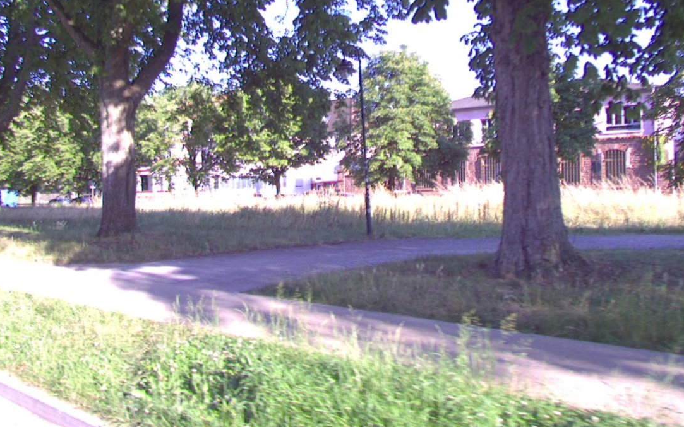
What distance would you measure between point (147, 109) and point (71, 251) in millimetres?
6298

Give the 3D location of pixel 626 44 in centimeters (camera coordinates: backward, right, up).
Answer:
(-998, 447, 259)

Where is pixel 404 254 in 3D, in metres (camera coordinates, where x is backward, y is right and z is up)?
(-10.58, 1.03, -0.66)

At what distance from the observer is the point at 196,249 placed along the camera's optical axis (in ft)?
41.8

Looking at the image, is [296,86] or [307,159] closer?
[296,86]

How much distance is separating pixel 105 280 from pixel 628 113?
8.60 meters

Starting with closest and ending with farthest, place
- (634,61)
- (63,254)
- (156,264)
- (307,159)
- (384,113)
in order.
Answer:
(634,61) → (156,264) → (63,254) → (384,113) → (307,159)

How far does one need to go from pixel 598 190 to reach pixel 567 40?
4056cm

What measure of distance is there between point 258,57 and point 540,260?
10.2 meters

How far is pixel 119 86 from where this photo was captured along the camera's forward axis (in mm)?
14314

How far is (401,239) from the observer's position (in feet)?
43.5

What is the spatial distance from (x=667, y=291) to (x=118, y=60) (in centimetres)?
1219

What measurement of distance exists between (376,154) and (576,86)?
1352 centimetres

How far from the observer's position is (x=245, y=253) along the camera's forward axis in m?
12.4

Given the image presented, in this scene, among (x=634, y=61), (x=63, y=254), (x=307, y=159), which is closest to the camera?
(x=634, y=61)

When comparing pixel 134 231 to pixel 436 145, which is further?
pixel 436 145

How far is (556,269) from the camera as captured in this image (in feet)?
25.2

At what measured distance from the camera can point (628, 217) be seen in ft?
50.5

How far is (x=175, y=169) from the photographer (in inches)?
1970

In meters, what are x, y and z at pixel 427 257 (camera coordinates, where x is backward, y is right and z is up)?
(-9.75, 1.31, -0.65)

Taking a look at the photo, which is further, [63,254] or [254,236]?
[254,236]

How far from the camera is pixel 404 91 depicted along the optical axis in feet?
123

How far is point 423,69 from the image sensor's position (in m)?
38.2
